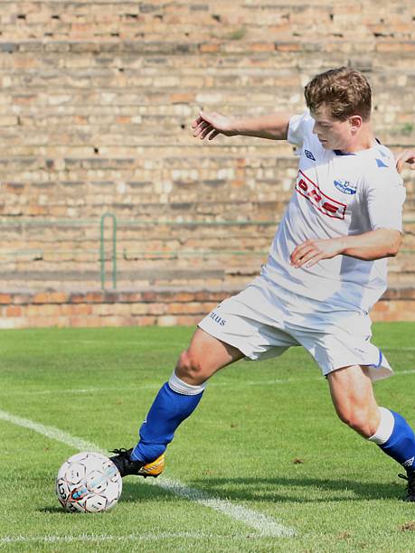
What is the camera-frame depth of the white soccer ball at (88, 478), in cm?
1336.7
